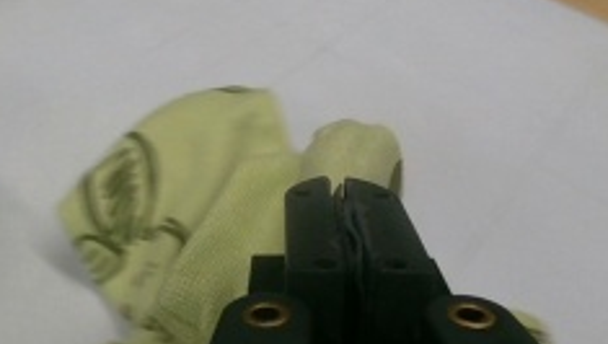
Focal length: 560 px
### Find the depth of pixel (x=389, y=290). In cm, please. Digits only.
7.9

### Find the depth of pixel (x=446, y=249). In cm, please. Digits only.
22.2

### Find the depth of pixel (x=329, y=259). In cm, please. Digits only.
8.3

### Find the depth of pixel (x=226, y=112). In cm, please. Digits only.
20.8

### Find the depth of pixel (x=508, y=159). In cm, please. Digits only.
26.2

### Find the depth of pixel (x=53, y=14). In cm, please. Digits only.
29.5

